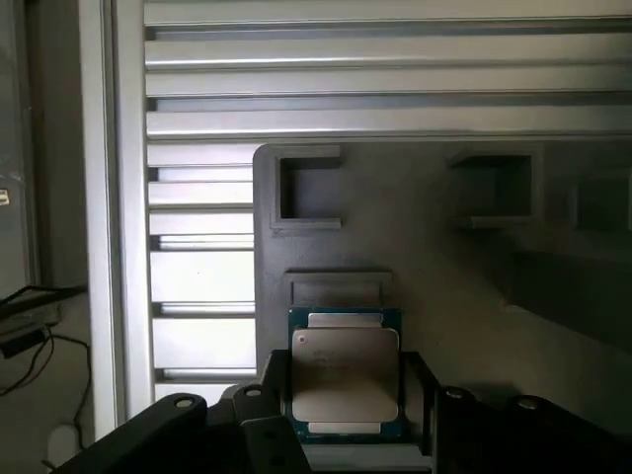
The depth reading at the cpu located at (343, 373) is 14 cm.
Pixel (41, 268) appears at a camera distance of 101 cm.
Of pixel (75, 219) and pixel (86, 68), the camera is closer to pixel (86, 68).
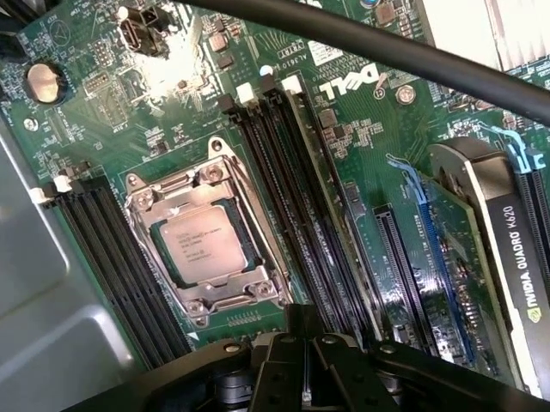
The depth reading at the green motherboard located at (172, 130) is 18 cm.
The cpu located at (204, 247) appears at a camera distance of 19 cm.
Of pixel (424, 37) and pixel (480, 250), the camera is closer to pixel (480, 250).
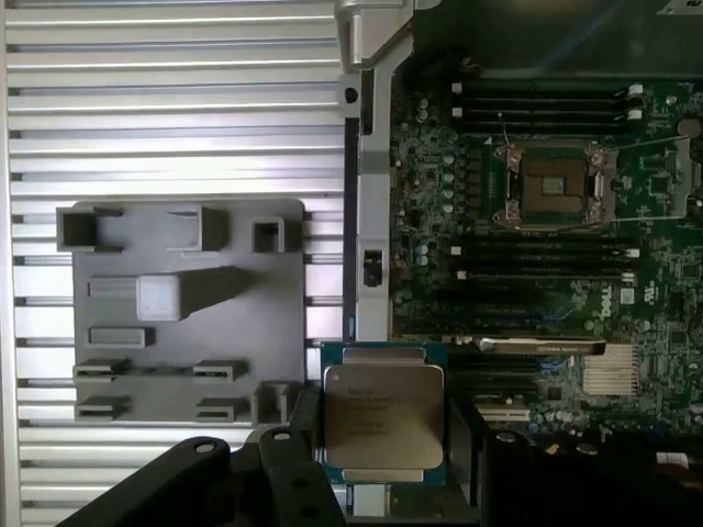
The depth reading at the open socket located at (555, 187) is 37 cm.
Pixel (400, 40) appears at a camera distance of 24 cm.
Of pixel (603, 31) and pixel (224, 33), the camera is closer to pixel (603, 31).
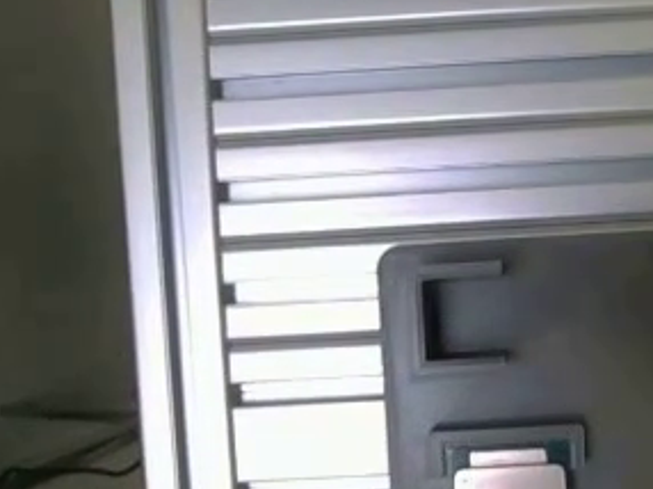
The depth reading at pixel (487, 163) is 35 cm.
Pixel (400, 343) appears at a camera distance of 34 cm.
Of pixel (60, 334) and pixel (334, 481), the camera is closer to pixel (334, 481).
